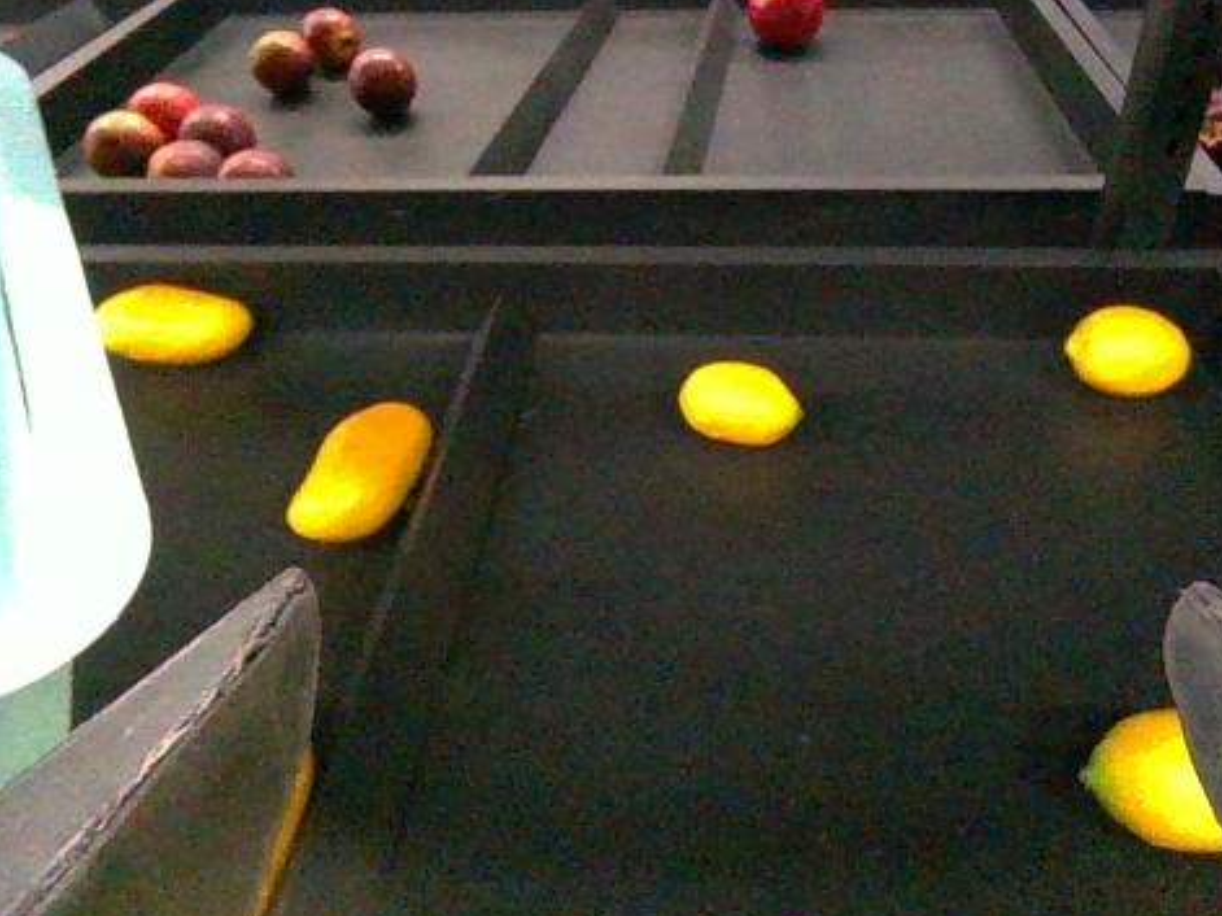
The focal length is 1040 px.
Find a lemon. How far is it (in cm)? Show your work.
Position in the image: (1127, 351)
Opposite edges: (1065, 351), (1189, 351)
Size in the image = 1189 - 1065 = 124 px
Actual size ≈ 8.7 cm
Depth = focal length * actual size / size in the image = 1040 * 8.7 / 124 = 73.0 cm
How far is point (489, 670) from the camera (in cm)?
58.3
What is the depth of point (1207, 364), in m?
0.78
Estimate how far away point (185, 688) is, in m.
0.08
